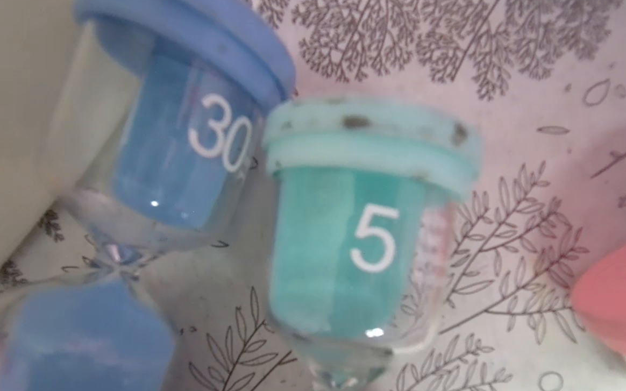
Prompt: Between the surface at 224,121 and the surface at 427,81, which is at greater depth?
Response: The surface at 427,81.

Prompt: Between the surface at 508,287 and the surface at 215,85, which is at greater depth?
Response: The surface at 508,287.

Prompt: Is the surface at 616,118 more than 20 centimetres from where the picture was taken? True or false?
Response: False.

Prompt: In three-dimensional space, how far apart are the surface at 224,121 and the surface at 215,85?
Response: 0.6 centimetres.

